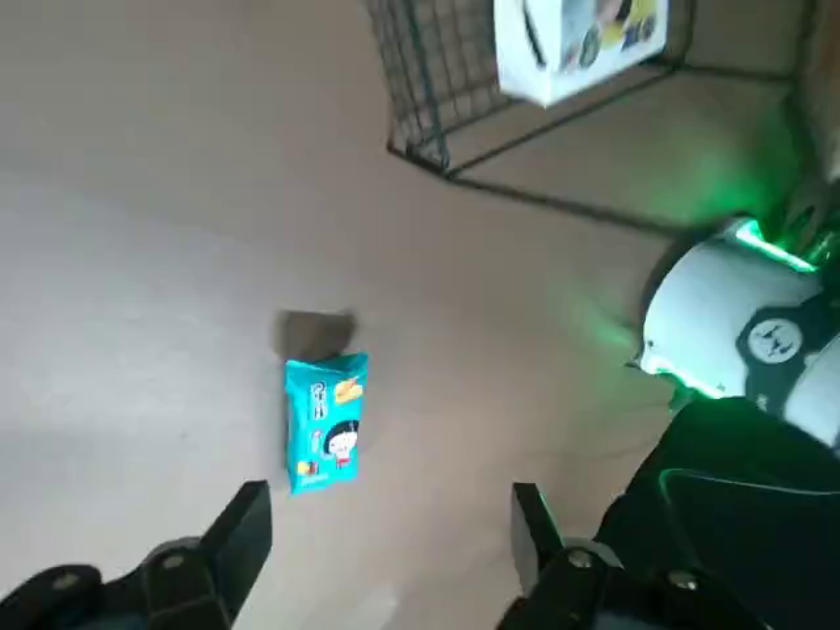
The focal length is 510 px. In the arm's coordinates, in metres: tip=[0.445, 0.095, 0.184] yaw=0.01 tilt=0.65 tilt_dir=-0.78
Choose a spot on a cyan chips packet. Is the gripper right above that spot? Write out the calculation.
Cyan chips packet: at (324, 390)
Going straight down, the gripper lands at: (254, 262)
Offset right in the picture ≈ 0.023 m
Offset up in the picture ≈ -0.082 m
Picture right, in the arm's axes = (cos(yaw), sin(yaw)) = (cos(0.01), sin(0.01)) = (1.000, 0.010)
Picture up, in the arm's axes = (-sin(yaw), cos(yaw)) = (-0.010, 1.000)
Move = offset right · picture right + offset up · picture up = 0.023 · (1.000, 0.010) + (-0.082) · (-0.010, 1.000) = (0.024, -0.082) m
Target = tip + move = (0.445, 0.095) + (0.024, -0.082) = (0.469, 0.013) m
Distance to move = √(0.024² + (-0.082)²) = 0.085 m
Lined up (within 0.02 m)? 0.085 ≥ 0.02, so no
